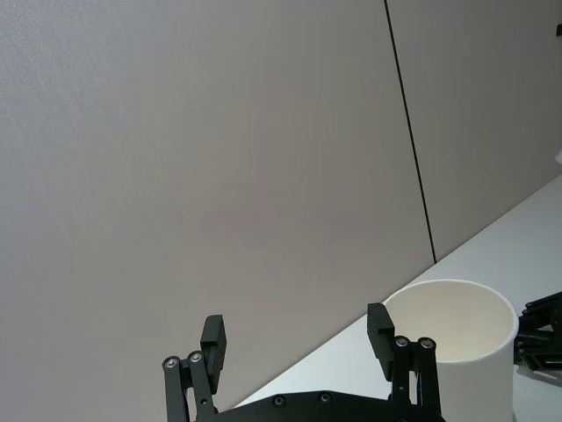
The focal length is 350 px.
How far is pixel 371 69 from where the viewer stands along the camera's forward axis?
1.342ft

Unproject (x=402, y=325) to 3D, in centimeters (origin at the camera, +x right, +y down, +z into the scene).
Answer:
(9.3, 9.2, 26.5)

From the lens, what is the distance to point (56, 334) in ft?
0.92

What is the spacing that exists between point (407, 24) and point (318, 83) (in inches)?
6.29

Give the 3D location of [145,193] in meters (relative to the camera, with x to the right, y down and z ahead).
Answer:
(-0.120, -0.011, 0.303)

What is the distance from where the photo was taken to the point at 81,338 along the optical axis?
0.29 meters

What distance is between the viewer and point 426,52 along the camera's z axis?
450mm

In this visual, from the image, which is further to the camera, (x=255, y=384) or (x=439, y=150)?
(x=439, y=150)

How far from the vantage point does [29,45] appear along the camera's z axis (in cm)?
25.0

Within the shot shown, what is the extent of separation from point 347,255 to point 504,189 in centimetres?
34.4

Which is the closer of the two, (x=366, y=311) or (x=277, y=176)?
(x=277, y=176)

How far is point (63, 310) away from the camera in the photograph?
0.926 ft

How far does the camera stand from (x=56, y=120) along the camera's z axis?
26.3cm

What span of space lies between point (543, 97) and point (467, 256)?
1.145 feet

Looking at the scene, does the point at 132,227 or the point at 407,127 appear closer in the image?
the point at 132,227

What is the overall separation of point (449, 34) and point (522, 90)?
0.667 feet

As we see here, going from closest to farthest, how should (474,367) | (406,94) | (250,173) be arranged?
1. (474,367)
2. (250,173)
3. (406,94)

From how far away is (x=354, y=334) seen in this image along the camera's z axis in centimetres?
41.7

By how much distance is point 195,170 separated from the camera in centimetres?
32.2

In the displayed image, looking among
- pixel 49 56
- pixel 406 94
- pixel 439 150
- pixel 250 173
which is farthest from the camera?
pixel 439 150

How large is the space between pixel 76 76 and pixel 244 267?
22.4 centimetres

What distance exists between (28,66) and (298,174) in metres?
0.25

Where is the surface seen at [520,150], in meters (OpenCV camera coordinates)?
(0.409, -0.095, 0.589)
